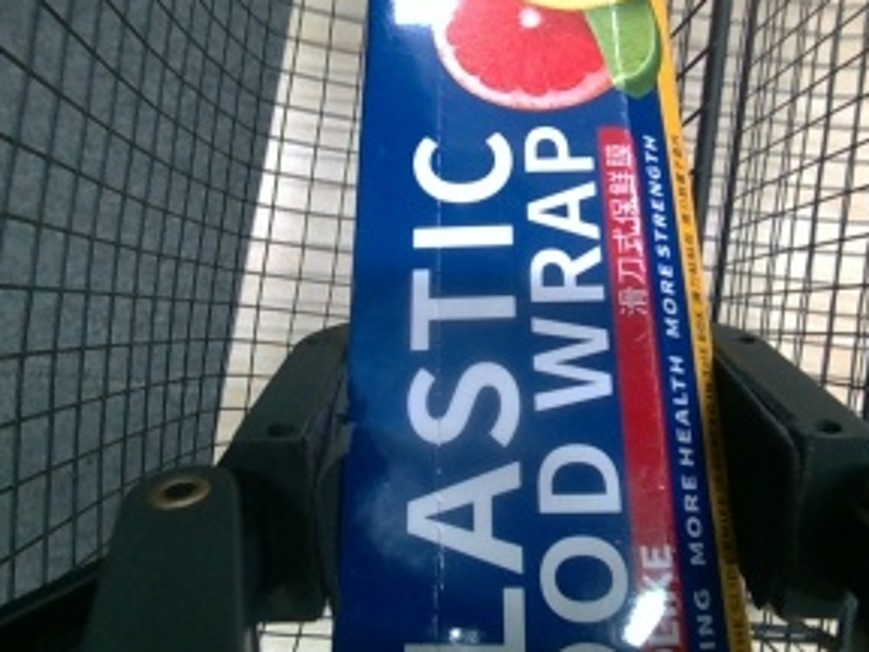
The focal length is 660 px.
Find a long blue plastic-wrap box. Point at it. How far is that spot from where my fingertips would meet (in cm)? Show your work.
Where the fingertips would meet: pixel (517, 372), depth ≈ 11.4 cm
Long blue plastic-wrap box: pixel (523, 342), depth ≈ 8.7 cm
Ahead = object depth - fingertip depth = 8.7 - 11.4 = -2.7 cm
Right of the fingertips ≈ -0.1 cm
Down from the fingertips ≈ -0.6 cm
Distance = √(ahead² + right² + down²) = √((-2.7)² + (-0.1)² + (-0.6)²) = 2.8 cm
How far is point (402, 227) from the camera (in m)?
0.092
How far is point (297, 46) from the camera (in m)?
0.290
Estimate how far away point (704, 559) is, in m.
0.079
